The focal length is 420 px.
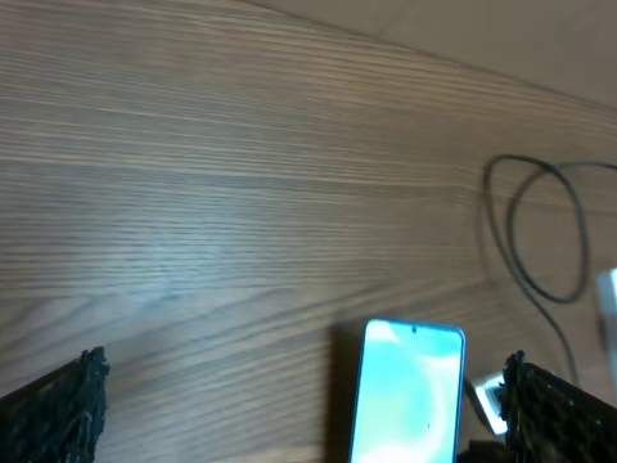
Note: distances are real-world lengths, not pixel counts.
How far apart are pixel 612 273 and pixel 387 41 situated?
1.340ft

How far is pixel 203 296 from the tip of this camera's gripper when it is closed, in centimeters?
22.9

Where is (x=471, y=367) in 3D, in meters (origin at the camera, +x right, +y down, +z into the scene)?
(0.164, 0.137, 0.420)

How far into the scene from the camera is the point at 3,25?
282 millimetres

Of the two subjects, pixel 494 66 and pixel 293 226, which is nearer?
pixel 293 226

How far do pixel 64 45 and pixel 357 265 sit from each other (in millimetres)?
286

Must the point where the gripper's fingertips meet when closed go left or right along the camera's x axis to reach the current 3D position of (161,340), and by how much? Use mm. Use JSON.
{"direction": "left", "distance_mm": 102}

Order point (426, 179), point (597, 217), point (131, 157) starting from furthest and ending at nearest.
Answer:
point (597, 217) > point (426, 179) > point (131, 157)

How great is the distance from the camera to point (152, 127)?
0.316 m

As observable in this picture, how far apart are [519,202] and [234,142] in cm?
35.7

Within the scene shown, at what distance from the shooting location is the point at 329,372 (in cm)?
34.6

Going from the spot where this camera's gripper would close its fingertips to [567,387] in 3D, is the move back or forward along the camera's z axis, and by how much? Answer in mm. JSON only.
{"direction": "back", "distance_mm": 17}

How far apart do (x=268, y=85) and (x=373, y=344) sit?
9.30 inches

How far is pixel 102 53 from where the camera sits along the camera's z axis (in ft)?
1.012

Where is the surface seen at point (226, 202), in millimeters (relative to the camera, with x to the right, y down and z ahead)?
(-65, -23, 332)

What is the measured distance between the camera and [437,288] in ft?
1.371

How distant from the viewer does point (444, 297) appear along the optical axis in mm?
420

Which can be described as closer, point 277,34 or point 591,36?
point 277,34

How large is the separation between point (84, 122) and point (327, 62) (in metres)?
0.227

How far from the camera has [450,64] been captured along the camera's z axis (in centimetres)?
49.1

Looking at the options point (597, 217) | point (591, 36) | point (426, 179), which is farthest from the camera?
point (597, 217)

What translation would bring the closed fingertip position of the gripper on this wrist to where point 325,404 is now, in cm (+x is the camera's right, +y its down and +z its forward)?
(1.5, 10.7, 24.4)

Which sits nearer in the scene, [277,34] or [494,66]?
[277,34]

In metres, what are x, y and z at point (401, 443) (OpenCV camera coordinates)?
(0.069, 0.157, 0.307)

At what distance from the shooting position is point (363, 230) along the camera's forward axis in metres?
0.388

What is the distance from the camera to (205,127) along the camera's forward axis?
0.335 m

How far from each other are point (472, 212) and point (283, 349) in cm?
26.6
